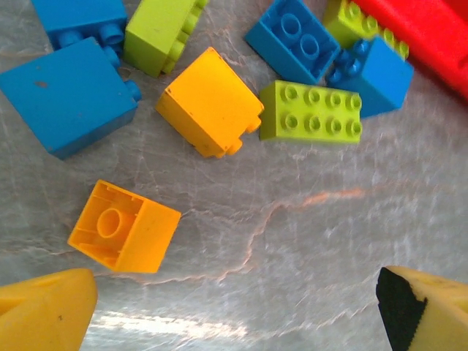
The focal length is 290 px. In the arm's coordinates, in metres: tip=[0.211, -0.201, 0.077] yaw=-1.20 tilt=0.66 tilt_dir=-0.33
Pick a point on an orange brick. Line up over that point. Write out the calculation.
Orange brick: at (125, 227)
Going straight down, the gripper lands at: (179, 246)
Gap right in the picture ≈ -0.029 m
Gap up in the picture ≈ 0.014 m
Picture right, in the arm's axes = (cos(yaw), sin(yaw)) = (cos(-1.20), sin(-1.20)) = (0.362, -0.932)
Picture up, in the arm's axes = (-sin(yaw), cos(yaw)) = (0.932, 0.362)
Move = gap right · picture right + gap up · picture up = -0.029 · (0.362, -0.932) + 0.014 · (0.932, 0.362) = (0.003, 0.032) m
Goal = tip + move = (0.211, -0.201) + (0.003, 0.032) = (0.214, -0.169) m
Length of the move = √(0.003² + 0.032²) = 0.032 m
Lined up before the move (within 0.02 m)? 0.032 ≥ 0.02, so no
